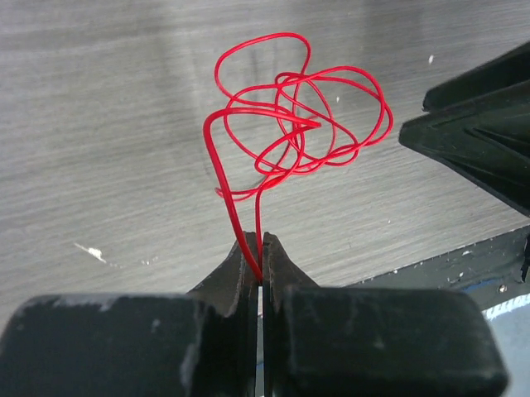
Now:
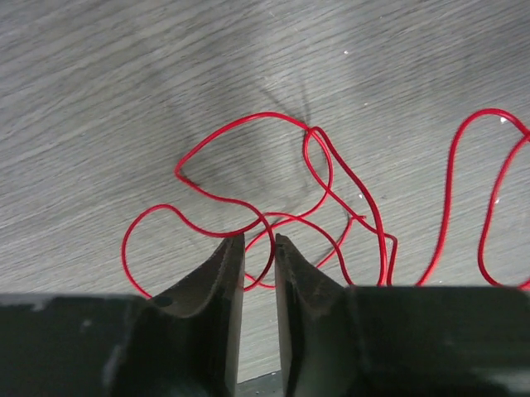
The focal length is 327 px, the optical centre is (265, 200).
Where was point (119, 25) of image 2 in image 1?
out of view
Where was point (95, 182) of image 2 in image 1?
[142, 11]
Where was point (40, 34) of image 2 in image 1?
out of view
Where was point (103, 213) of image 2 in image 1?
[137, 47]
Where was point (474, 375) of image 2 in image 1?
on the gripper
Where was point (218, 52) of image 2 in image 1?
out of view
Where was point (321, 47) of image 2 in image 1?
out of view
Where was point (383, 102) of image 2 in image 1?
[360, 17]
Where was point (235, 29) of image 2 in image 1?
out of view
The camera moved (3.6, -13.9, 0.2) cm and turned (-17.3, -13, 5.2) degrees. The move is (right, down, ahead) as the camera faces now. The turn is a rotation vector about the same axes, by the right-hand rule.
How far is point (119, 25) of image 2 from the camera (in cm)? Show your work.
In image 1: out of view, so can't triangulate
Depth by eye ≈ 11.1 cm
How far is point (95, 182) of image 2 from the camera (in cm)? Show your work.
In image 1: (142, 11)
Lens distortion: small
Without the rotation = (142, 11) rotated by (17.3, 13, -5.2) degrees = (178, -119)
Shift in y = -119 − 182 = -301 px
Pixels from centre = -119 − 200 = -319 px
Depth = (focal length × move down − pixels from centre × move ahead) / shift = (327 × (-13.9) − (-319) × 0.2) / (-301) = (-4545.3 − (-63.8)) / (-301) = -4481.5 / (-301) = 14.9 cm
